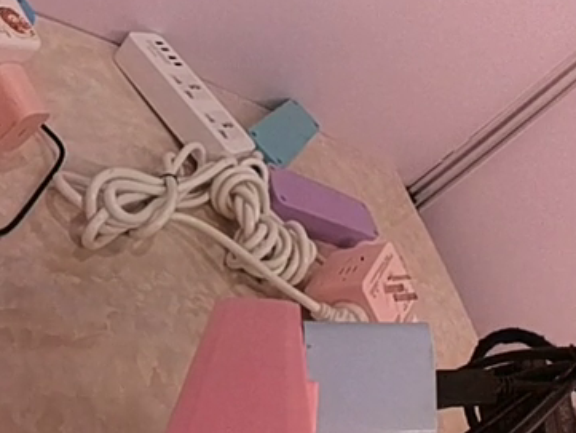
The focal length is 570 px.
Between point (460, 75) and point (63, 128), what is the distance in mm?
542

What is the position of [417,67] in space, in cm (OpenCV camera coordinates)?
(16.8, -19.0, 69.9)

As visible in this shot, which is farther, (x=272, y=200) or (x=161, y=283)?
(x=272, y=200)

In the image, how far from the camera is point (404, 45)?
2.156 ft

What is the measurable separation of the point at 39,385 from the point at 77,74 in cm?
28.7

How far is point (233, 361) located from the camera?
135mm

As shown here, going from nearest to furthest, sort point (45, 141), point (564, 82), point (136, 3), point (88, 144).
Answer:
1. point (45, 141)
2. point (88, 144)
3. point (136, 3)
4. point (564, 82)

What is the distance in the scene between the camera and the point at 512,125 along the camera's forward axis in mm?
831

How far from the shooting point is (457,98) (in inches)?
30.51

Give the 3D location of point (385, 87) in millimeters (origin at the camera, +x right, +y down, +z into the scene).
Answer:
(127, -166, 711)

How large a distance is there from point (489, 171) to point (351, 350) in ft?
2.52

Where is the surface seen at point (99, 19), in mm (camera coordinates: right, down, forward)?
(-175, -190, 496)

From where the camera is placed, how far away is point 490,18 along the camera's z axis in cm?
66.0

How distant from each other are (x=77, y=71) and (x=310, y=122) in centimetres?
29.1

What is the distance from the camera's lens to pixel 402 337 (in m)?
0.17

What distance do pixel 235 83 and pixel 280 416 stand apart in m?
0.55

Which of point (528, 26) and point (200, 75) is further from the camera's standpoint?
point (528, 26)

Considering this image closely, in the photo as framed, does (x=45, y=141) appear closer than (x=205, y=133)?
Yes

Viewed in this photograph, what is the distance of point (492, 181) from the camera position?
858 millimetres

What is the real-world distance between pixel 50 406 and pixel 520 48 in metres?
0.72

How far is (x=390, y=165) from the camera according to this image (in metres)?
0.87

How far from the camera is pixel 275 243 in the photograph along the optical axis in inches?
16.86

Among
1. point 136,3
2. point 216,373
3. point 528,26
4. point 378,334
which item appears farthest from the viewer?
point 528,26
